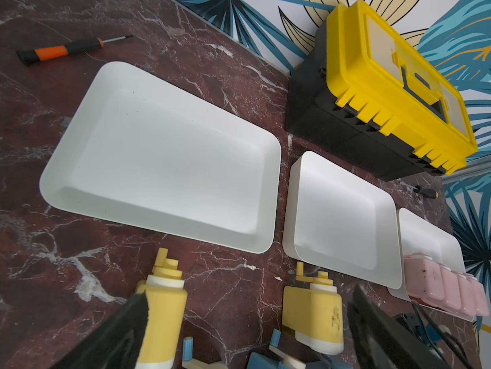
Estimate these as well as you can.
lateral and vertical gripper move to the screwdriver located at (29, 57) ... 26 cm to the left, 10 cm up.
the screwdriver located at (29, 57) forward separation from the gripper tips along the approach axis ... 22 cm.
